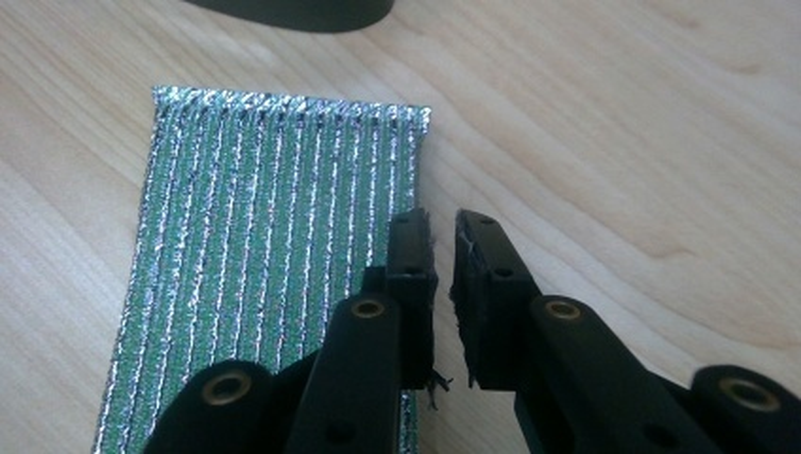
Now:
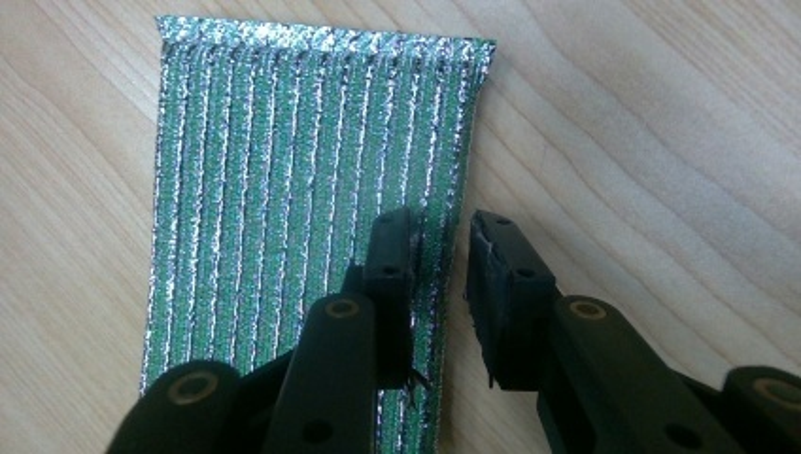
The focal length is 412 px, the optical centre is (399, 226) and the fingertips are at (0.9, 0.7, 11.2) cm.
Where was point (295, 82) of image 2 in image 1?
[278, 133]
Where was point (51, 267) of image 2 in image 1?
out of view
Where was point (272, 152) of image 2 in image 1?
[257, 186]
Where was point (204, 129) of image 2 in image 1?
[194, 169]
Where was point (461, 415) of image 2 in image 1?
[427, 425]
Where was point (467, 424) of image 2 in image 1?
[433, 433]
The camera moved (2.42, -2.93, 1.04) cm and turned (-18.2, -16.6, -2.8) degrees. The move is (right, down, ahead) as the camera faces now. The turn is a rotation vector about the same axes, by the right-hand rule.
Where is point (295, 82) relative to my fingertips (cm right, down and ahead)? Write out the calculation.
Match in image 1: (278, 133)
Lens distortion: small
Corrected for the turn = (278, 133) rotated by (18.2, 16.6, 2.8) degrees = (402, -17)
Disparity in x = 402 - 295 = 107 px
Pixels from centre = 402 - 399 = 3 px
Depth = (focal length × move right - pixels from centre × move ahead) / disparity = (412 × 2.42 - 3 × 1.04) / 107 = (997.04 - 3.12) / 107 = 993.92 / 107 = 9.3 cm
Right of the camera = (x - centre x) × depth / focal length = (295 - 399) × 9.3 / 412 = -2.3 cm
Down from the camera = (y - centre y) × depth / focal length = (82 - 226) × 9.3 / 412 = -3.3 cm
Offset = (right, down, depth) - fingertips = (-2.3, -3.3, 9.3) - (0.9, 0.7, 11.2) = (-3.2, -4.0, -1.9) cm
Is that point where the fingertips would close? no
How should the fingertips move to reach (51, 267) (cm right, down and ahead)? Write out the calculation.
Match in image 1: out of view, so can't triangulate
Estimated depth ≈ 14.3 cm
Right of the camera = (x - centre x) × depth / focal length = (51 - 399) × 14.3 / 412 = -12.1 cm
Down from the camera = (y - centre y) × depth / focal length = (267 - 226) × 14.3 / 412 = 1.4 cm
Offset = (right, down, depth) - fingertips = (-12.1, 1.4, 14.3) - (0.9, 0.7, 11.2) = (-13.0, 0.7, 3.1) cm
Is that point where the fingertips would close? no
